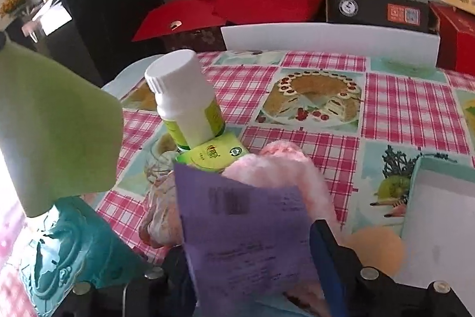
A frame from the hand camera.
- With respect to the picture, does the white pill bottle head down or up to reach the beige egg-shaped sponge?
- down
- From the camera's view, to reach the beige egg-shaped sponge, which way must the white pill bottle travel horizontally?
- right
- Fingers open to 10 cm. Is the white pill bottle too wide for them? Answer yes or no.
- no
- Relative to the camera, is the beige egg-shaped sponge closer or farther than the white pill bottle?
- closer
